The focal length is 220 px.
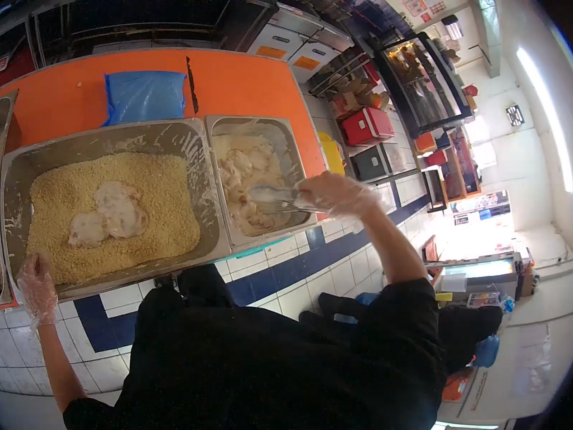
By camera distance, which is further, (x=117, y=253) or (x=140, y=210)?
(x=140, y=210)

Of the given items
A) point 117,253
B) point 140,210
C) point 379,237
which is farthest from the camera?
point 140,210

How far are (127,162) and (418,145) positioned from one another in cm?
179.0

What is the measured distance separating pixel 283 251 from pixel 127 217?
1210mm

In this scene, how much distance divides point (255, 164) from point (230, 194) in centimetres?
12.0

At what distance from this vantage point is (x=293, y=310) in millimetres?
1459

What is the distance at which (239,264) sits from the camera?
4.401 ft

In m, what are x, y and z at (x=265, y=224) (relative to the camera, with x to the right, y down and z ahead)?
(-0.057, 0.026, 0.600)

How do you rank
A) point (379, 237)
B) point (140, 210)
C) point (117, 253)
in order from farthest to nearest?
point (140, 210), point (117, 253), point (379, 237)

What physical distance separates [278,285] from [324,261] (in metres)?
0.466

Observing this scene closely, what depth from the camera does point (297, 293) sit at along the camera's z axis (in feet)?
5.089

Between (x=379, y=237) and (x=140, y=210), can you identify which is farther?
(x=140, y=210)

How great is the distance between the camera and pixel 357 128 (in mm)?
1850

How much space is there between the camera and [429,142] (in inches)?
54.85

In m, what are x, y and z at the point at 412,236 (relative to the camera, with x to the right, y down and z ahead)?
(1.628, 0.273, 2.495)

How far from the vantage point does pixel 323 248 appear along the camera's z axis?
176.9 cm

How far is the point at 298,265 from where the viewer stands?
1614mm

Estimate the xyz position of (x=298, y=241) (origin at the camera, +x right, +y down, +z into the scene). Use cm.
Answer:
(9.4, 19.9, 163.8)

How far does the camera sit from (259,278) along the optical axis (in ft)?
4.669

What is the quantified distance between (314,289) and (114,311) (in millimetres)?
1368

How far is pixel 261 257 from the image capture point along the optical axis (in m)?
1.425

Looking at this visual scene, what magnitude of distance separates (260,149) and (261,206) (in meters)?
0.175
